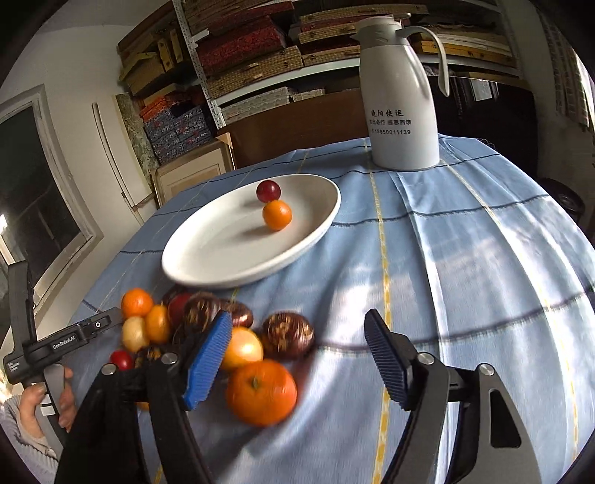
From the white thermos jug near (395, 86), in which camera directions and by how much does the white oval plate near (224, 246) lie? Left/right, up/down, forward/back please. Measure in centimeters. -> Left by 26.5cm, down by 26.5cm and forward by 3.5cm.
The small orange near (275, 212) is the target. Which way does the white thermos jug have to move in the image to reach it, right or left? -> Left.
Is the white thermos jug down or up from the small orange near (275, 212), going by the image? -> Up.
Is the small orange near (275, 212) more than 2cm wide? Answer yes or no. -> Yes.
